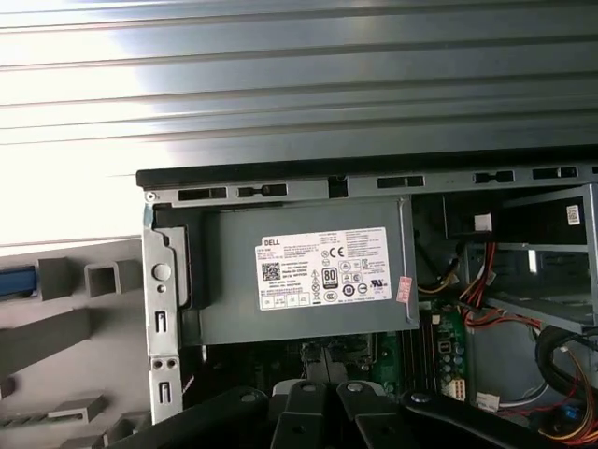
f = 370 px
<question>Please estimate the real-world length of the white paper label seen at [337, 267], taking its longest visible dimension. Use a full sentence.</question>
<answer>The actual length of the white paper label seen at [337, 267] is close to 7.7 centimetres.</answer>
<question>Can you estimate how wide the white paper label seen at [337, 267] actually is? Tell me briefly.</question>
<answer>The white paper label seen at [337, 267] measures 4.1 centimetres across.</answer>
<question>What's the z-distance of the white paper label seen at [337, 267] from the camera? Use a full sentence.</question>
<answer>From the viewpoint of this photo, the white paper label seen at [337, 267] is 21.7 centimetres away.</answer>
